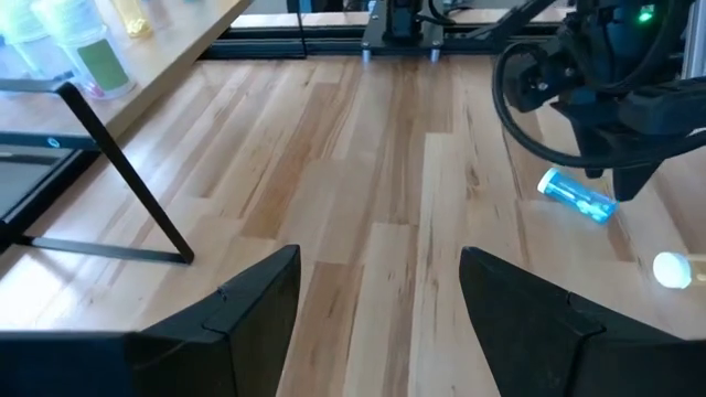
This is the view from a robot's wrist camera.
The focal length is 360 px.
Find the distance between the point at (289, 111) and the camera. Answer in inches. About 18.8 in.
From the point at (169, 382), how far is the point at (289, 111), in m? About 0.465 m.
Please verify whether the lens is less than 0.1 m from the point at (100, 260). Nope.
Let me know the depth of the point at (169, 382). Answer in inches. About 1.6 in.
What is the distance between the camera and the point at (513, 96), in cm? About 24.6 cm.
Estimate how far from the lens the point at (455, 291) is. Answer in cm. About 28.2 cm.
